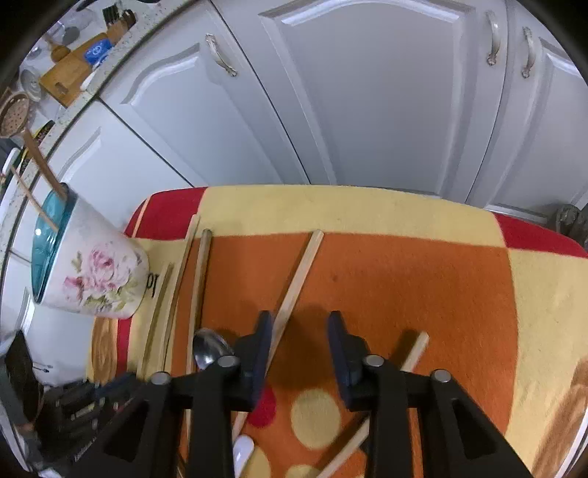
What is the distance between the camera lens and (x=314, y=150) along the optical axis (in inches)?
19.22

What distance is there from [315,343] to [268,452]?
0.085 meters

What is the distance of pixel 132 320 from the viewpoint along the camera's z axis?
0.643 ft

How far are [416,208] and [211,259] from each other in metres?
0.163

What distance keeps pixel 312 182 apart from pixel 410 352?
57.6 centimetres

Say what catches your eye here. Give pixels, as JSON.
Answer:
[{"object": "wooden board", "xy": [70, 74]}]

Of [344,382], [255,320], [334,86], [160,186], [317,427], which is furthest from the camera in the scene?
[160,186]

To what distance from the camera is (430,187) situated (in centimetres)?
48.2

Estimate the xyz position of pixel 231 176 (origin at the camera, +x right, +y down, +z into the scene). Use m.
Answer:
(-0.205, -0.268, 0.662)

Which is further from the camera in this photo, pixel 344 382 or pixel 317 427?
pixel 317 427

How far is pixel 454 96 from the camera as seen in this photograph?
23.3cm

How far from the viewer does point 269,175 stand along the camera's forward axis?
620 mm

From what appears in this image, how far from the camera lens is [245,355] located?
8.4 centimetres

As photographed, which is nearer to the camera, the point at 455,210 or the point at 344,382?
the point at 344,382

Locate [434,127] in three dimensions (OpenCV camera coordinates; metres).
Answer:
(0.263, -0.254, 0.316)

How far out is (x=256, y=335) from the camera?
0.314 ft

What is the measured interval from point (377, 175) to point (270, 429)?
556mm

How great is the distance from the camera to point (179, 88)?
337mm
